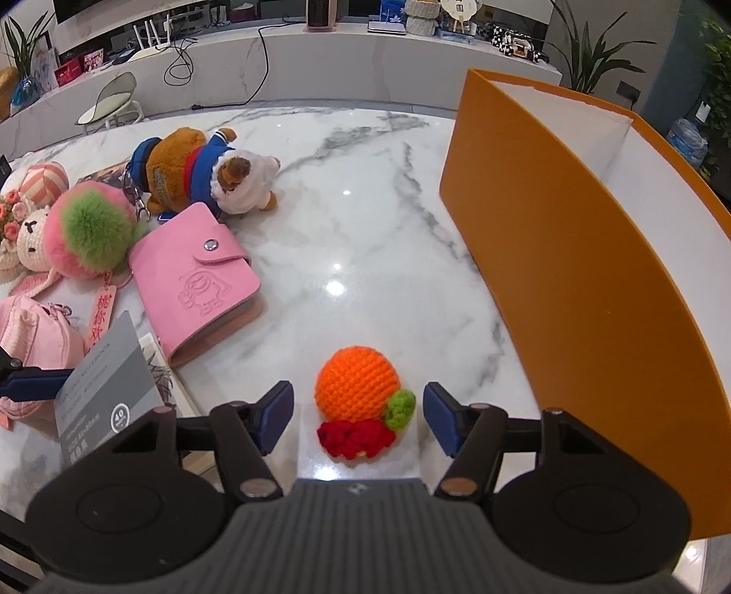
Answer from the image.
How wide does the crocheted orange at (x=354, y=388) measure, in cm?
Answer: 3.9 cm
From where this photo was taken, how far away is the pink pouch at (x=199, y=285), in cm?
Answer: 19.2 cm
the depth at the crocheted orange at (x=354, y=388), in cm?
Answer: 14.7 cm
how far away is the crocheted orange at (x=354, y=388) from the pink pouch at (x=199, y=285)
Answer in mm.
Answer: 116 mm
